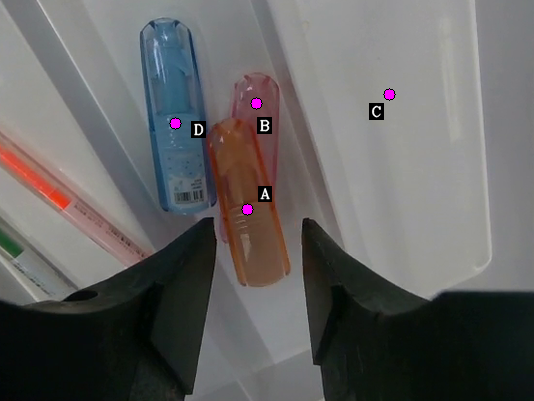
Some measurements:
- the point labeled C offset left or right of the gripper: 6.4 cm to the right.
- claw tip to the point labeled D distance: 5.5 cm.
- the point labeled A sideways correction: 0.5 cm to the left.
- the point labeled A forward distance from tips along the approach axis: 1.7 cm.
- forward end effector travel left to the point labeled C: 7.2 cm.
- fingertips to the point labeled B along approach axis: 4.9 cm.
